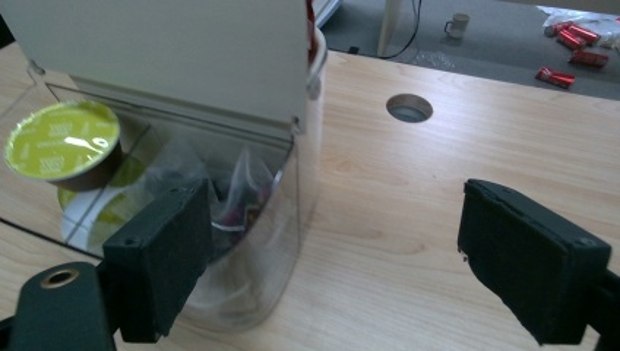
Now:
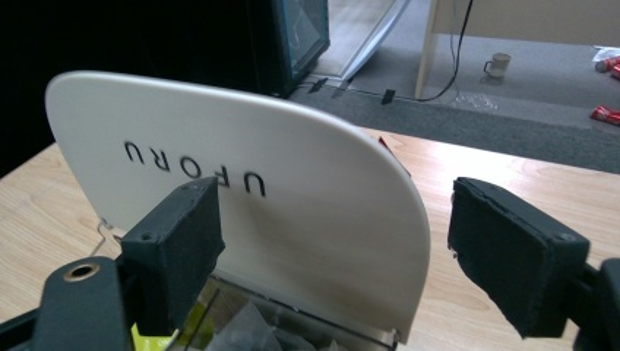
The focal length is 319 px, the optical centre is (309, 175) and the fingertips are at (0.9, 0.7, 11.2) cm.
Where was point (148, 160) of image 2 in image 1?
out of view
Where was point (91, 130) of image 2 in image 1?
out of view
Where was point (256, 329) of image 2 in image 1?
[185, 165]
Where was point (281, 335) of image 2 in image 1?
[211, 171]
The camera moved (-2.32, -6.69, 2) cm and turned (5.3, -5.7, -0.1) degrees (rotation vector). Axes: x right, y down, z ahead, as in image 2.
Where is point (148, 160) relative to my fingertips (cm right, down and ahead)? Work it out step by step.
In image 1: out of view, so can't triangulate
Depth by eye ≈ 11.1 cm
Right of the camera = (x - centre x) × depth / focal length = (148 - 309) × 11.1 / 319 = -5.6 cm
Down from the camera = (y - centre y) × depth / focal length = (160 - 175) × 11.1 / 319 = -0.5 cm
Offset = (right, down, depth) - fingertips = (-5.6, -0.5, 11.1) - (0.9, 0.7, 11.2) = (-6.5, -1.2, -0.1) cm
Is that point where the fingertips would close? no
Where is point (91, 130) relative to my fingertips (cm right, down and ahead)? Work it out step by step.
In image 1: out of view, so can't triangulate
Depth by eye ≈ 12.6 cm
Right of the camera = (x - centre x) × depth / focal length = (91 - 309) × 12.6 / 319 = -8.6 cm
Down from the camera = (y - centre y) × depth / focal length = (130 - 175) × 12.6 / 319 = -1.8 cm
Offset = (right, down, depth) - fingertips = (-8.6, -1.8, 12.6) - (0.9, 0.7, 11.2) = (-9.5, -2.5, 1.4) cm
Is that point where the fingertips would close? no
